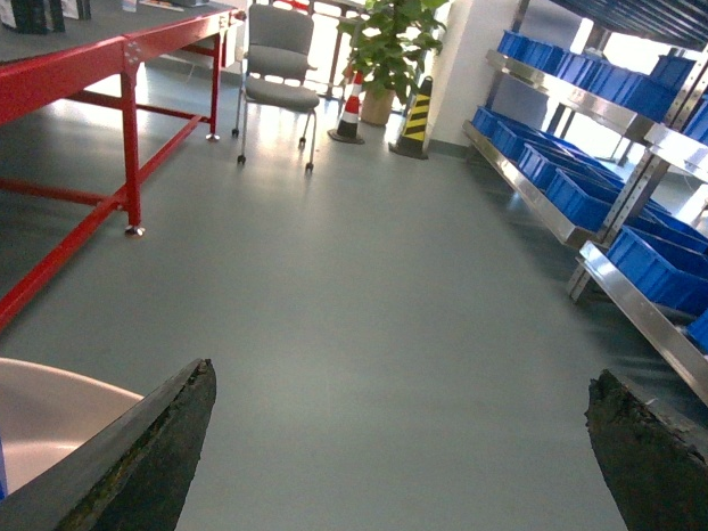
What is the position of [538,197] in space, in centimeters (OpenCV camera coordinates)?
(104.6, -38.4, 257.9)

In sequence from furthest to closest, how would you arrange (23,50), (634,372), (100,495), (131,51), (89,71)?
(634,372) > (131,51) > (89,71) > (23,50) > (100,495)

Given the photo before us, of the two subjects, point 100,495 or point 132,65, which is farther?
point 132,65

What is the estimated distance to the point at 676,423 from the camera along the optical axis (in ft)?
0.261

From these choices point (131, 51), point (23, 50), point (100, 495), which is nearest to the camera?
point (100, 495)

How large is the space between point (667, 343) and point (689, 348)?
0.262 feet

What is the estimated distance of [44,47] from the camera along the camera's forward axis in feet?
4.001

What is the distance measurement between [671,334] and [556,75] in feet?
5.581

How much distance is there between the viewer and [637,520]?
80 mm

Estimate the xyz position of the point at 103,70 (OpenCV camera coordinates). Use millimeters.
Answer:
(-774, -603, 1424)

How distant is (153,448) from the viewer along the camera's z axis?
0.072 meters

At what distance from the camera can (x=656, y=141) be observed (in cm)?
182.1

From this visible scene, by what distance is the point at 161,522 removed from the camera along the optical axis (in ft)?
0.254

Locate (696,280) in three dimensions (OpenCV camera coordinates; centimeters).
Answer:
(130.9, 5.9, 172.2)

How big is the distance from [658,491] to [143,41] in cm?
201.0

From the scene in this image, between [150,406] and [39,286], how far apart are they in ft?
5.440

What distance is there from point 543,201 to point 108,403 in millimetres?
2600

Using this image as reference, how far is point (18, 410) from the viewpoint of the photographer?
235mm

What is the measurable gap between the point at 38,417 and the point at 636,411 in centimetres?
27.0

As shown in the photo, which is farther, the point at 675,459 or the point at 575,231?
the point at 575,231

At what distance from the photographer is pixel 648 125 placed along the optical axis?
1961 mm

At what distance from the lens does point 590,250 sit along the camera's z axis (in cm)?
209.5

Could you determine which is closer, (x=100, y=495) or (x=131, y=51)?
(x=100, y=495)
